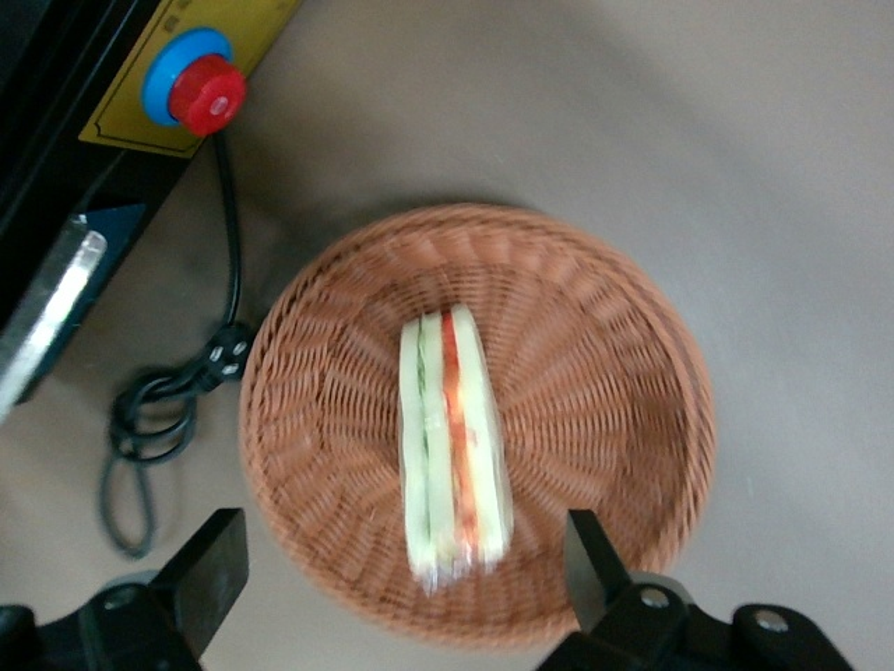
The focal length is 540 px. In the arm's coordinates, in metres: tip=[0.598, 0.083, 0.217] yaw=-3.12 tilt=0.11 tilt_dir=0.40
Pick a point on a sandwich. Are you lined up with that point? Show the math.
Sandwich: at (451, 441)
Spot straight below the gripper: (455, 378)
Error right in the image ≈ -0.001 m
Error up in the image ≈ -0.029 m
Image right, in the arm's axes = (cos(yaw), sin(yaw)) = (cos(-3.12), sin(-3.12)) = (-1.000, -0.022)
Image up, in the arm's axes = (-sin(yaw), cos(yaw)) = (0.022, -1.000)
Move = error right × image right + error up × image up = -0.001 × (-1.000, -0.022) + (-0.029) × (0.022, -1.000) = (0.000, 0.029) m
Goal = tip + move = (0.598, 0.083) + (0.000, 0.029) = (0.598, 0.112) m
Distance to move = √(0.000² + 0.029²) = 0.029 m
Lined up (within 0.02 m)? 0.029 ≥ 0.02, so no
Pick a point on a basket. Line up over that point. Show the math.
Basket: at (602, 379)
Spot straight below the gripper: (455, 378)
Error right in the image ≈ 0.094 m
Error up in the image ≈ -0.015 m
Image right, in the arm's axes = (cos(yaw), sin(yaw)) = (cos(-3.12), sin(-3.12)) = (-1.000, -0.022)
Image up, in the arm's axes = (-sin(yaw), cos(yaw)) = (0.022, -1.000)
Move = error right × image right + error up × image up = 0.094 × (-1.000, -0.022) + (-0.015) × (0.022, -1.000) = (-0.094, 0.013) m
Goal = tip + move = (0.598, 0.083) + (-0.094, 0.013) = (0.504, 0.096) m
Distance to move = √((-0.094)² + 0.013²) = 0.095 m
Lined up before moving (within 0.02 m)? 0.095 ≥ 0.02, so no
